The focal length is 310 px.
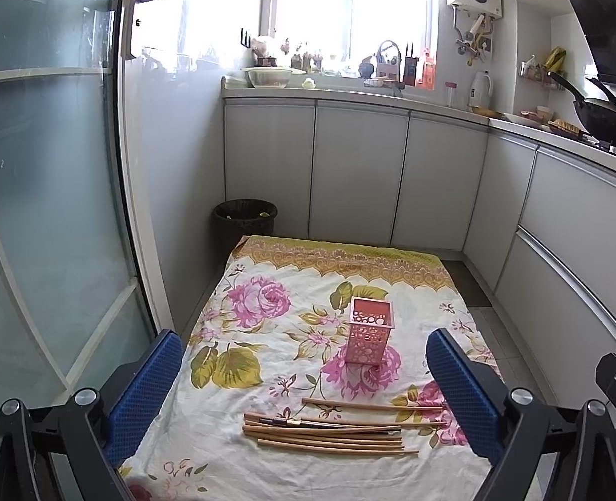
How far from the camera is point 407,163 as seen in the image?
1.287 m

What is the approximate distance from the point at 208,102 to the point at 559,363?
1516 millimetres

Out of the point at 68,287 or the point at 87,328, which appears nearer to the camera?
the point at 68,287

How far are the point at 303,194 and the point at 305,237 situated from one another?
217mm

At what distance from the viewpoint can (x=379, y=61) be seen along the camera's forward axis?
61.18 inches

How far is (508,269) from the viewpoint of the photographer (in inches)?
40.92

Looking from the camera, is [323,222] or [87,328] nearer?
[87,328]

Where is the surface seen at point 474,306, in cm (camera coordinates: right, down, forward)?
(74.0, 24.8, 121.0)

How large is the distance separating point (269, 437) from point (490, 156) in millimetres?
1385

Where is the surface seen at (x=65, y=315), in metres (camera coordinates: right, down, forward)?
(-0.318, 0.086, 0.304)

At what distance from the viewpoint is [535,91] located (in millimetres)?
1215

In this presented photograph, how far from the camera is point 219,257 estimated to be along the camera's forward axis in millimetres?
1355

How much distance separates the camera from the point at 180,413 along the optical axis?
1.323 feet

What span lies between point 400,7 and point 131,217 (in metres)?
1.996

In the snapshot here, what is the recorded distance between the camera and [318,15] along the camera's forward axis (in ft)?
5.001

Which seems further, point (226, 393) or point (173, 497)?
point (226, 393)

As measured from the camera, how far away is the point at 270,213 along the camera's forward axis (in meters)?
1.287

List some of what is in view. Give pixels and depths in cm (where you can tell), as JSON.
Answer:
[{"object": "floral cloth-covered table", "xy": [256, 496], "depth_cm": 30.3}, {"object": "glass door", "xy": [32, 221]}, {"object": "dark waste bin", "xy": [245, 226], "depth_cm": 112.4}, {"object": "pink perforated holder", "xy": [369, 339], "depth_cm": 51.5}]
